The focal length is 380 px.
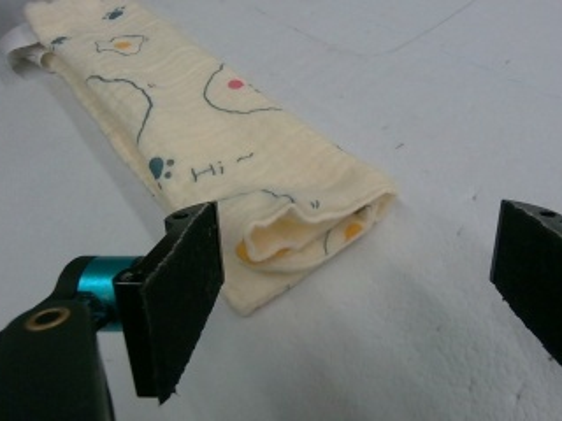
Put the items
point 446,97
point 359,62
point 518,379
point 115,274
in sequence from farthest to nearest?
point 359,62, point 446,97, point 518,379, point 115,274

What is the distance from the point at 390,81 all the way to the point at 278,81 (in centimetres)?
6.5

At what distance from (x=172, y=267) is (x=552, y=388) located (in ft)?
0.37

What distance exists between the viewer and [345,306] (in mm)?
133

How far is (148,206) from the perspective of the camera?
182 mm

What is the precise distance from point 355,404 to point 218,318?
56 mm

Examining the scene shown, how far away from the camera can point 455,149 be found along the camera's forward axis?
16.6 centimetres

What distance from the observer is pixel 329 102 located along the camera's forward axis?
203mm

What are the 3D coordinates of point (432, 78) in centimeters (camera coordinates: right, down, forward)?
(8.3, -7.2, 20.0)

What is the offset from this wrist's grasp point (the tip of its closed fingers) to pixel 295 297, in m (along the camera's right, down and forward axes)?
(-0.014, 0.025, 0.028)

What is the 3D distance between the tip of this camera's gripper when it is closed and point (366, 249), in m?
0.04

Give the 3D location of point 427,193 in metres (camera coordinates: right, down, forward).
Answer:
(0.062, -0.007, 0.155)

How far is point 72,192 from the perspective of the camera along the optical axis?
0.20 metres

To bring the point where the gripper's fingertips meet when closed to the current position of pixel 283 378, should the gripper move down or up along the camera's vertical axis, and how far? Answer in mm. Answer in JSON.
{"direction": "down", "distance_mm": 48}

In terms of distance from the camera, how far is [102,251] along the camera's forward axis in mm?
171

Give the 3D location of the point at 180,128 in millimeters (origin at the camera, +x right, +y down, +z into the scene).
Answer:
(-45, -37, 177)

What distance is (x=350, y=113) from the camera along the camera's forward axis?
195 millimetres

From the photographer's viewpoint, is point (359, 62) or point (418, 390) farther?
point (359, 62)

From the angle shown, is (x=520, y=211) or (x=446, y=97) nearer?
(x=520, y=211)

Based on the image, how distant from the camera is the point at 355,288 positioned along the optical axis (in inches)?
5.37

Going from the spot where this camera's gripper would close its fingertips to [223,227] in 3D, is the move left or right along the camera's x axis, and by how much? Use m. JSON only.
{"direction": "left", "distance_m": 0.037}

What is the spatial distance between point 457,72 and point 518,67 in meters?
0.03

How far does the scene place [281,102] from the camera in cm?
21.1

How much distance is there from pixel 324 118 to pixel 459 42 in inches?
3.88

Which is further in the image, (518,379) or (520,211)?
(518,379)

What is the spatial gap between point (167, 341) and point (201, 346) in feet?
0.23

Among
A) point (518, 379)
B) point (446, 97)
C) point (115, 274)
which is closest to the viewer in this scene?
point (115, 274)
